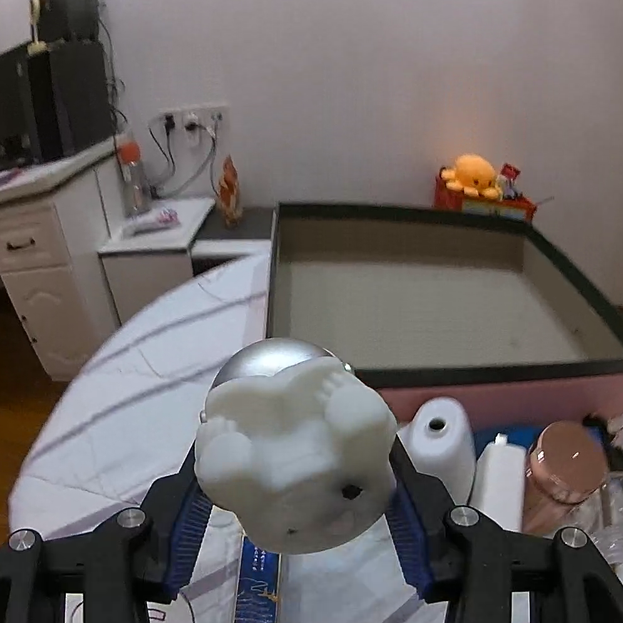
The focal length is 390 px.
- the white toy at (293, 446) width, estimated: 4.4 cm
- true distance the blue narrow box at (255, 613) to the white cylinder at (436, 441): 11.1 cm
